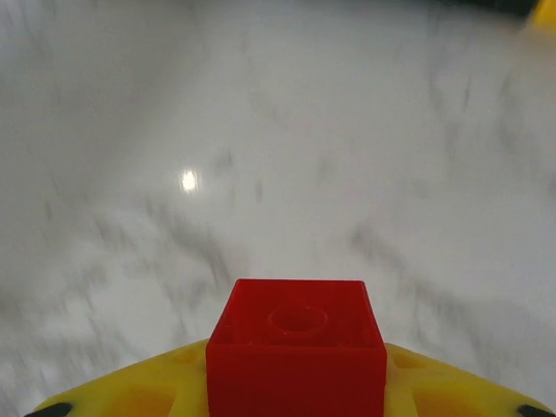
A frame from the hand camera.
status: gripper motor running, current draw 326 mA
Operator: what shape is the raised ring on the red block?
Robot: it's round, like a circle.
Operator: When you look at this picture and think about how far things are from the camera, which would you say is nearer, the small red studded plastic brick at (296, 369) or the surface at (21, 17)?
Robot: the small red studded plastic brick at (296, 369)
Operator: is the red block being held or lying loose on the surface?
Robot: it's being held between the yellow gripper fingers.
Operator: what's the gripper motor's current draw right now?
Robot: it's drawing 326 mA.
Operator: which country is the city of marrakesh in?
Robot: marrakesh is in morocco.
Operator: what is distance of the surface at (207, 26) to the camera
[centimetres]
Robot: 23.7 centimetres
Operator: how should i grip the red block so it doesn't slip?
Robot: squeeze it evenly from two opposite sides with a steady, moderate grip.
